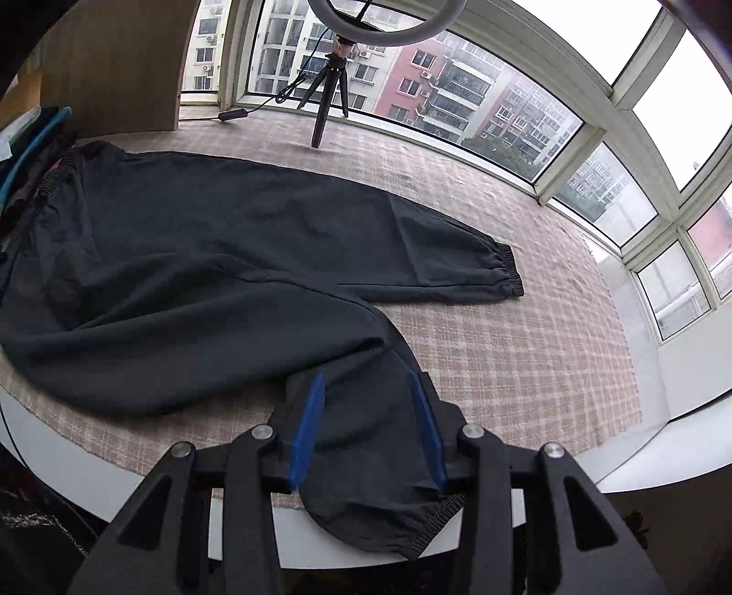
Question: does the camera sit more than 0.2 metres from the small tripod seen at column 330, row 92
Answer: Yep

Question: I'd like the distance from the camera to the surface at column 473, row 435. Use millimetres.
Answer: About 74 millimetres

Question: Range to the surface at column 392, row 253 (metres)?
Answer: About 0.392 metres

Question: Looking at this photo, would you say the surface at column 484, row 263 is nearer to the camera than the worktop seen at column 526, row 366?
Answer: Nope

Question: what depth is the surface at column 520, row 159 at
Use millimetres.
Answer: About 675 millimetres

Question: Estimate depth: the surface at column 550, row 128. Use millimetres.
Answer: About 562 millimetres

